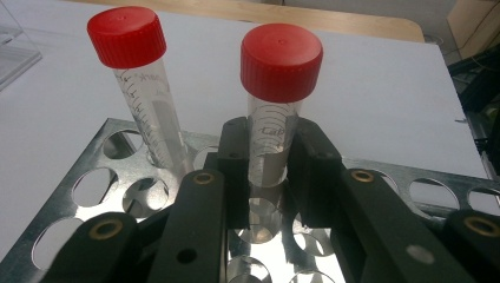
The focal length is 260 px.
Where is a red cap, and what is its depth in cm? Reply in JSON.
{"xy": [124, 28], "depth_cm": 7.3}
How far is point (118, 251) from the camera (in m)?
0.05
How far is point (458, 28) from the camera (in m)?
1.55
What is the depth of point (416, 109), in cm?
23.9
